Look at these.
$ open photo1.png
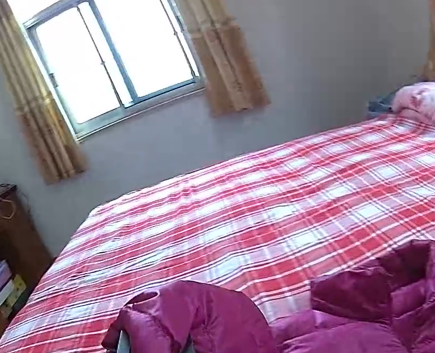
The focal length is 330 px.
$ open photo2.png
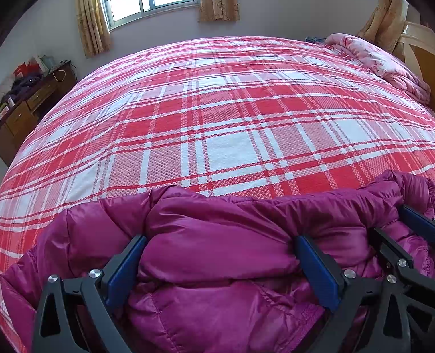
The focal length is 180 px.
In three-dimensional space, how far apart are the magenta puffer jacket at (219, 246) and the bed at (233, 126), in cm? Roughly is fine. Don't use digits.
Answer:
thirteen centimetres
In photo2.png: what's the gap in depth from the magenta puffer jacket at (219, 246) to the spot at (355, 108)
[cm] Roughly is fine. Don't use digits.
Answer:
twelve centimetres
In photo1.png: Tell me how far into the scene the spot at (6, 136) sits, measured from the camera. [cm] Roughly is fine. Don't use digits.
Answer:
two hundred four centimetres
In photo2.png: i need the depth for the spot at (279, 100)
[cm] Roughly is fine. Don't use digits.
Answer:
twenty-one centimetres
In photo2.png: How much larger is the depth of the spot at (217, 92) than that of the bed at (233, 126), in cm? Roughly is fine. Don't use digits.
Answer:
five centimetres
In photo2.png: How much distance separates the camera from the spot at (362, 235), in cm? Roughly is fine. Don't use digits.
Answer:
nine centimetres
